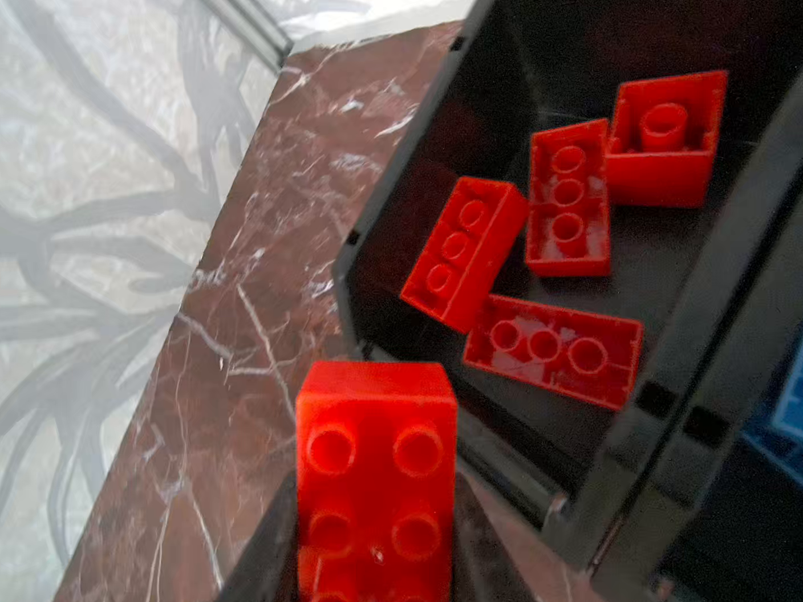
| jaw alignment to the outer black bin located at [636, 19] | 9.5 cm to the right; 10.1 cm up |
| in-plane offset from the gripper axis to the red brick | 0.0 cm to the right; 2.4 cm up |
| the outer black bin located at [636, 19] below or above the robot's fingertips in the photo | above |
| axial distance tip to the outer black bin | 10.1 cm |
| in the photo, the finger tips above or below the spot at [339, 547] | above |
